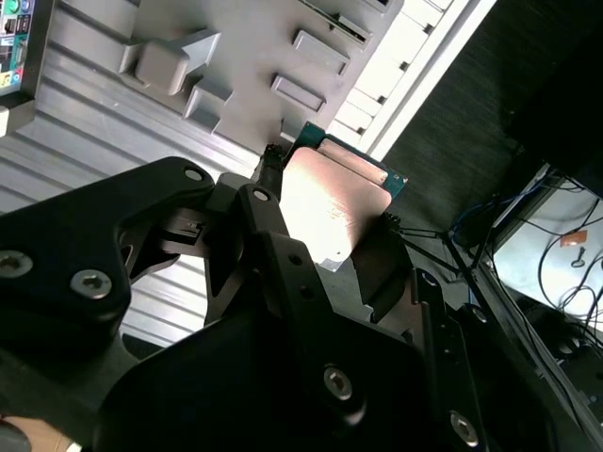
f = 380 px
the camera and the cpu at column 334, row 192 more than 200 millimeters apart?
No
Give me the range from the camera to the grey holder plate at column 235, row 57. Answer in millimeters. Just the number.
374
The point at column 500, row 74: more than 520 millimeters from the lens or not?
Yes
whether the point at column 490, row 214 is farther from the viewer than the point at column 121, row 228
Yes
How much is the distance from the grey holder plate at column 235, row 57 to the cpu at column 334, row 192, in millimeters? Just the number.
292
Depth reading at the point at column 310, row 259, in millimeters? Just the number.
88
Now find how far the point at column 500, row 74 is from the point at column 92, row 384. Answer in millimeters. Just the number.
1383
